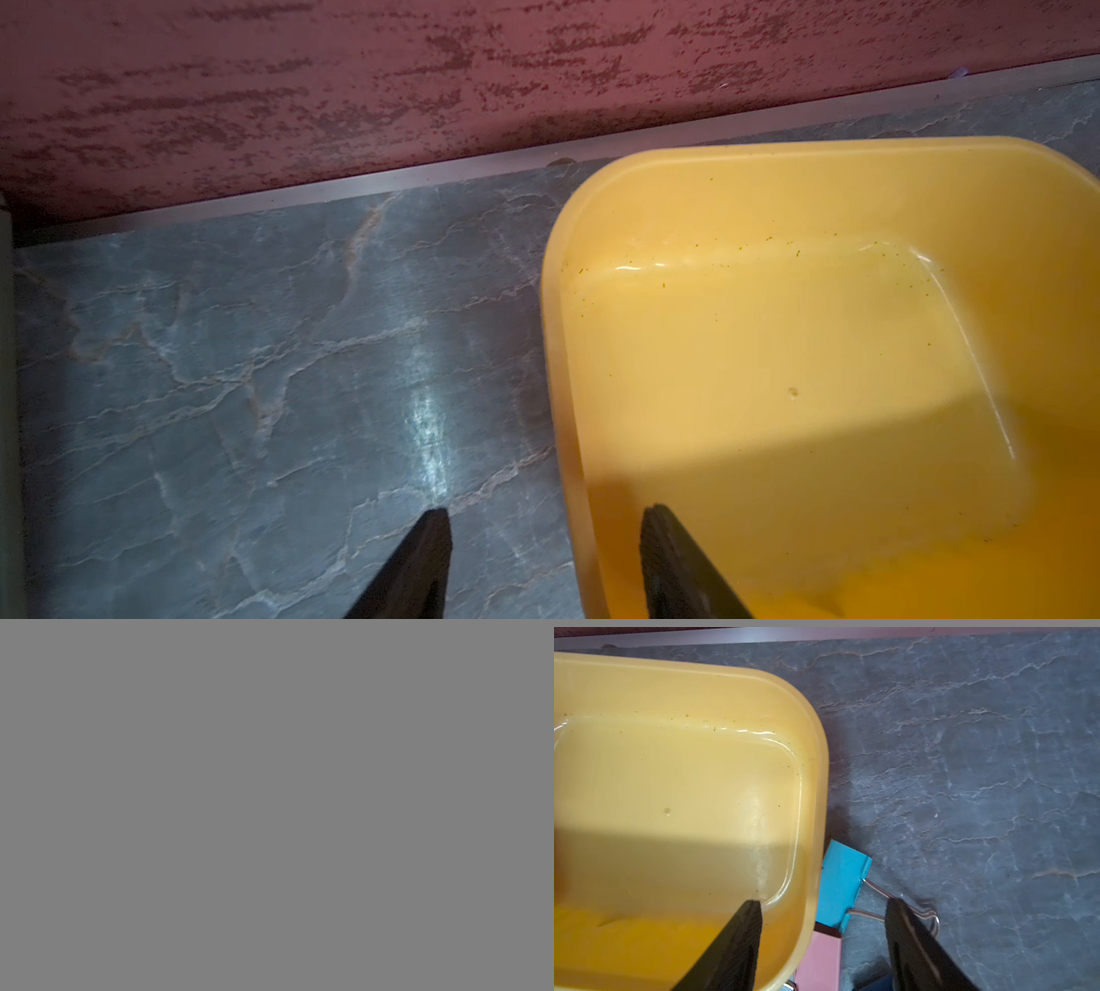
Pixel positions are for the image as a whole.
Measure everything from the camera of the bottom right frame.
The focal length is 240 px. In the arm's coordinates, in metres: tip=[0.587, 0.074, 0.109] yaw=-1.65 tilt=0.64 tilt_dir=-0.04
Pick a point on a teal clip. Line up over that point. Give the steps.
Teal clip: pixel (844, 883)
Where the gripper would land: (824, 877)
Gap right in the picture ≈ 0.013 m
Gap up in the picture ≈ -0.004 m
Picture right, in the arm's axes = (cos(yaw), sin(yaw)) = (cos(-1.65), sin(-1.65)) = (-0.079, -0.997)
Picture up, in the arm's axes = (-sin(yaw), cos(yaw)) = (0.997, -0.079)
Move = gap right * picture right + gap up * picture up = 0.013 * (-0.079, -0.997) + (-0.004) * (0.997, -0.079) = (-0.005, -0.013) m
New position = tip + move = (0.587, 0.074) + (-0.005, -0.013) = (0.582, 0.061) m
Distance to move = sqrt((-0.005)^2 + (-0.013)^2) = 0.014 m
Lined up to begin with (within 0.02 m)? 0.014 < 0.02, so yes
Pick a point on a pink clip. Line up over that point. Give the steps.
Pink clip: pixel (822, 960)
Where the gripper would land: (824, 877)
Gap right in the picture ≈ -0.002 m
Gap up in the picture ≈ -0.049 m
Picture right, in the arm's axes = (cos(yaw), sin(yaw)) = (cos(-1.65), sin(-1.65)) = (-0.079, -0.997)
Picture up, in the arm's axes = (-sin(yaw), cos(yaw)) = (0.997, -0.079)
Move = gap right * picture right + gap up * picture up = -0.002 * (-0.079, -0.997) + (-0.049) * (0.997, -0.079) = (-0.049, 0.006) m
New position = tip + move = (0.587, 0.074) + (-0.049, 0.006) = (0.538, 0.080) m
Distance to move = sqrt((-0.049)^2 + 0.006^2) = 0.049 m
Lined up to begin with (within 0.02 m)? 0.049 >= 0.02, so no
